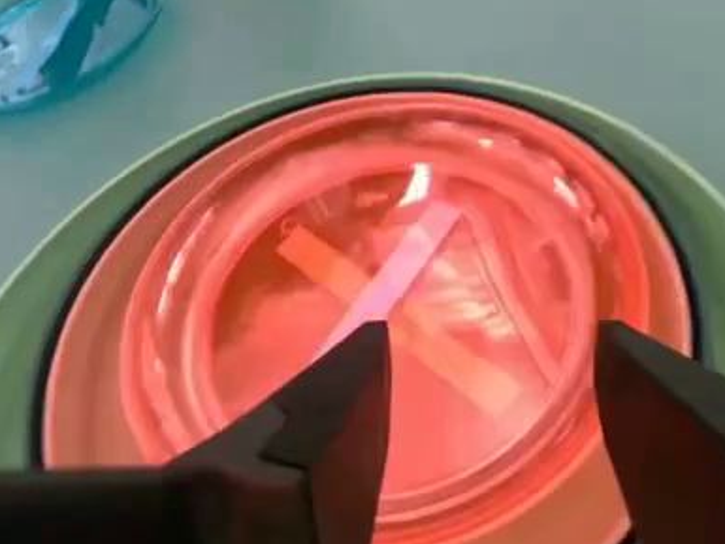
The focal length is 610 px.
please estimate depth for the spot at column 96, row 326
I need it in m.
0.204
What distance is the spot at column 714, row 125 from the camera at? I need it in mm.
241
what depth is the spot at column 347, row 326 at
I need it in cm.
20.7
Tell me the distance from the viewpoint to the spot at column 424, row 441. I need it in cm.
17.7
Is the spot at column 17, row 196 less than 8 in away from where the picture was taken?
No.
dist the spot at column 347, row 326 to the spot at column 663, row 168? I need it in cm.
11.8
